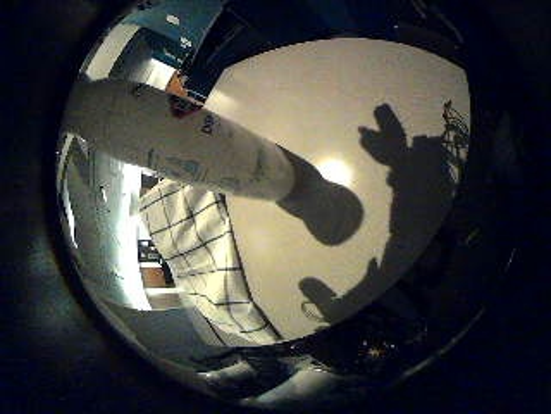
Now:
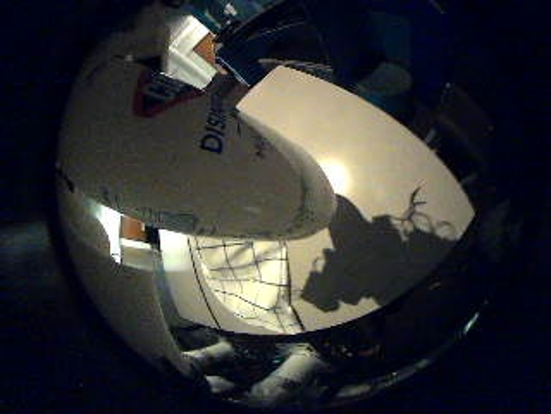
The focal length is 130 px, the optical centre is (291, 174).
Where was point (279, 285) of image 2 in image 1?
[226, 268]
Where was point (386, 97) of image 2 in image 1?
hidden
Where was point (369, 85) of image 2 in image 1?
hidden
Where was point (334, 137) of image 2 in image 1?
[257, 86]
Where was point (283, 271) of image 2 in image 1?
[229, 250]
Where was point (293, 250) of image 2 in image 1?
[235, 218]
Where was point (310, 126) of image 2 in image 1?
[240, 93]
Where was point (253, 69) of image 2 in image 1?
hidden
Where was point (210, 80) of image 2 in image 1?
hidden
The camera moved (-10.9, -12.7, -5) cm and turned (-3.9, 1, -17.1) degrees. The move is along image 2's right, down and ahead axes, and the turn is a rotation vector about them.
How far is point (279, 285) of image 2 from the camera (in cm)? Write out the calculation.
Match in image 1: (226, 268)
Lens distortion: too large to triangulate
Estimated depth ≈ 20.6 cm
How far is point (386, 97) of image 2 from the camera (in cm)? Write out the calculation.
Match in image 1: hidden, so can't triangulate
Estimated depth ≈ 65.5 cm
